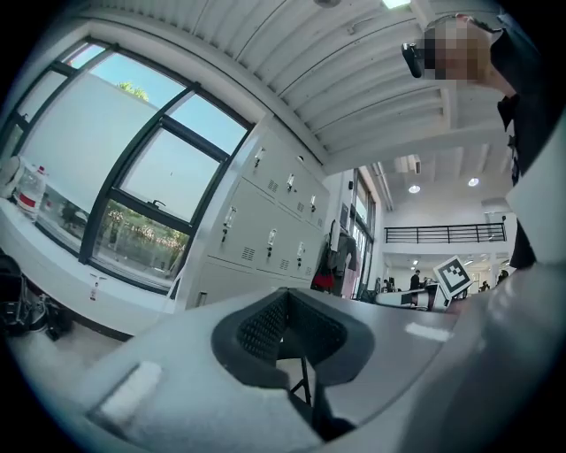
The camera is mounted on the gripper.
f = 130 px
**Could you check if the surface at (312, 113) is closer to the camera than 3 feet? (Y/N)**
N

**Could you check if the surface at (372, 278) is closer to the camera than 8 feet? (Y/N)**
N

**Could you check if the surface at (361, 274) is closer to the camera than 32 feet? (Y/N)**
Y

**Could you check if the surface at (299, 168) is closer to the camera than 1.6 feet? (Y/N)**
N

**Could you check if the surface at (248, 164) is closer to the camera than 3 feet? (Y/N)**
Y

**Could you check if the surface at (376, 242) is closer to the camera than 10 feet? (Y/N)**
N

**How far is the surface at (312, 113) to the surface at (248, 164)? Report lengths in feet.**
4.9 feet

